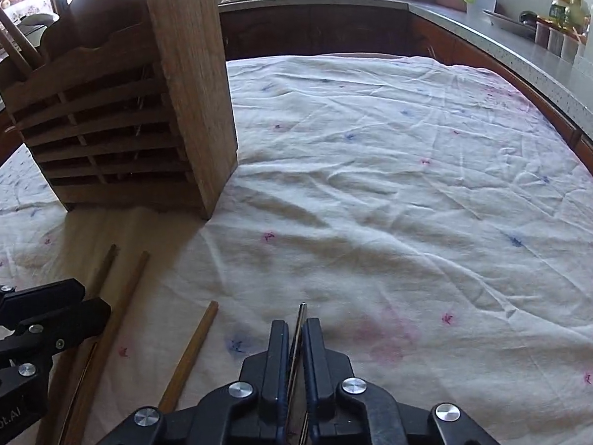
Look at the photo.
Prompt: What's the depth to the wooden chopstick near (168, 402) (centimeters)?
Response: 10.8 cm

